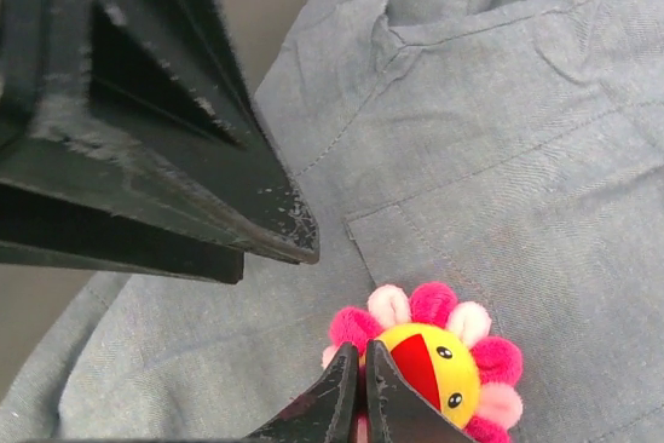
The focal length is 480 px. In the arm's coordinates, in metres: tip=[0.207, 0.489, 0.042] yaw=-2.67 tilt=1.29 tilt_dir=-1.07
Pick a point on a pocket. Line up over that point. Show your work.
Pocket: at (624, 288)
Going straight down, the gripper lands at: (372, 369)
Offset right in the picture: about 0.092 m
Offset up in the picture: about 0.027 m
Picture right, in the arm's axes = (cos(yaw), sin(yaw)) = (cos(-2.67), sin(-2.67)) = (-0.891, -0.454)
Picture up, in the arm's axes = (-sin(yaw), cos(yaw)) = (0.454, -0.891)
Move = offset right * picture right + offset up * picture up = 0.092 * (-0.891, -0.454) + 0.027 * (0.454, -0.891) = (-0.070, -0.066) m
Target = tip + move = (0.207, 0.489) + (-0.070, -0.066) = (0.137, 0.423) m
Length of the move = sqrt((-0.070)^2 + (-0.066)^2) = 0.096 m
Already lined up (within 0.02 m)? 0.096 >= 0.02, so no
